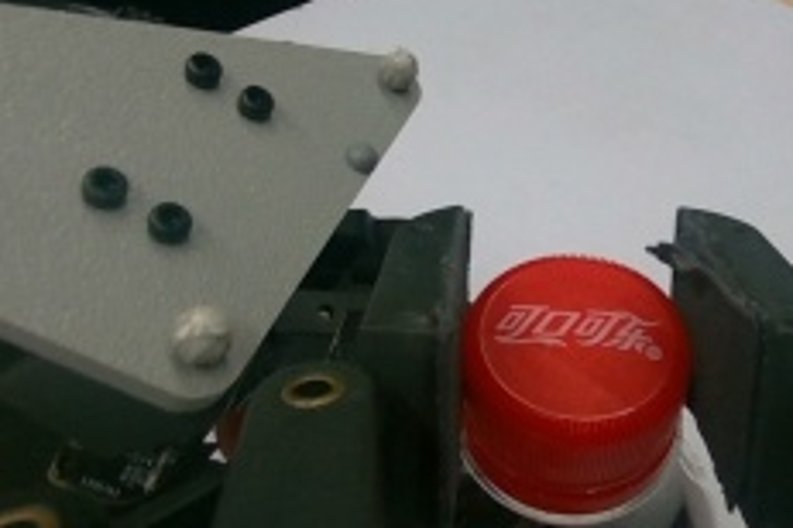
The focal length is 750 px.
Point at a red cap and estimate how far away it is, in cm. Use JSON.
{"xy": [575, 341], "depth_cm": 10.7}
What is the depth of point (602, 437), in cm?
9.8
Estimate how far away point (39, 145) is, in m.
0.060
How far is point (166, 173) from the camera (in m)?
0.065
